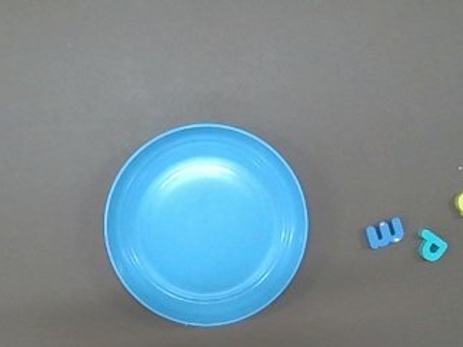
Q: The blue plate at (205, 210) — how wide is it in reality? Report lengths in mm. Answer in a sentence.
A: The blue plate at (205, 210) measures 197 mm across.
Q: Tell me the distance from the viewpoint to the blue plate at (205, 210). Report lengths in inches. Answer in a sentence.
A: The camera is separated from the blue plate at (205, 210) by 21.8 in.
